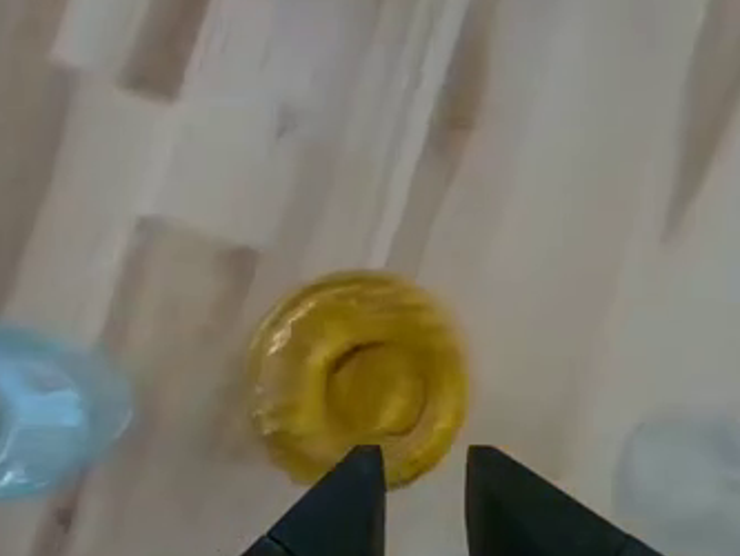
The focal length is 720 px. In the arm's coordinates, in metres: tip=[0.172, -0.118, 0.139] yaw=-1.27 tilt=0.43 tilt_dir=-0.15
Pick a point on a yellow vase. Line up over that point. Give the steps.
Yellow vase: at (354, 350)
Going straight down, the gripper lands at: (316, 421)
Gap right in the picture ≈ 0.000 m
Gap up in the picture ≈ 0.022 m
Picture right, in the arm's axes = (cos(yaw), sin(yaw)) = (cos(-1.27), sin(-1.27)) = (0.296, -0.955)
Picture up, in the arm's axes = (-sin(yaw), cos(yaw)) = (0.955, 0.296)
Move = gap right × picture right + gap up × picture up = 0.000 × (0.296, -0.955) + 0.022 × (0.955, 0.296) = (0.021, 0.007) m
New position = tip + move = (0.172, -0.118) + (0.021, 0.007) = (0.193, -0.111) m
Length of the move = √(0.021² + 0.007²) = 0.022 m
Lined up before the move (within 0.02 m)? 0.022 ≥ 0.02, so no
